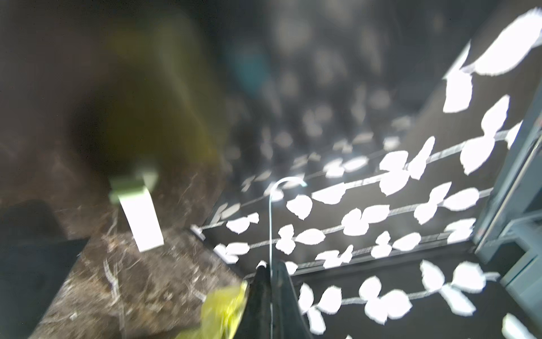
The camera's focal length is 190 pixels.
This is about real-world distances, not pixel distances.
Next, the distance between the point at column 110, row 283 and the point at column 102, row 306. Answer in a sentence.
Taking depth into account, the point at column 110, row 283 and the point at column 102, row 306 are 1.4 inches apart.
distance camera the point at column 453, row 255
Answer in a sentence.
The distance from the camera to the point at column 453, row 255 is 29.1 inches.
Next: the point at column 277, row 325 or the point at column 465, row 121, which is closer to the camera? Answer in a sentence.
Looking at the point at column 277, row 325 and the point at column 465, row 121, what sits nearer the lens is the point at column 277, row 325.
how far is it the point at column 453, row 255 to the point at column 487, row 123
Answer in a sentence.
The vector from the point at column 453, row 255 to the point at column 487, row 123 has a length of 21.7 inches.
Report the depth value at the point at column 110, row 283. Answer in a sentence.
The estimated depth of the point at column 110, row 283 from the camera is 14.8 inches.
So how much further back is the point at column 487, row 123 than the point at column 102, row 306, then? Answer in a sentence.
The front-to-back separation from the point at column 102, row 306 back to the point at column 487, row 123 is 3.8 inches.
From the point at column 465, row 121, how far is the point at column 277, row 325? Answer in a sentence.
Measured point to point, the point at column 465, row 121 and the point at column 277, row 325 are 24.4 inches apart.
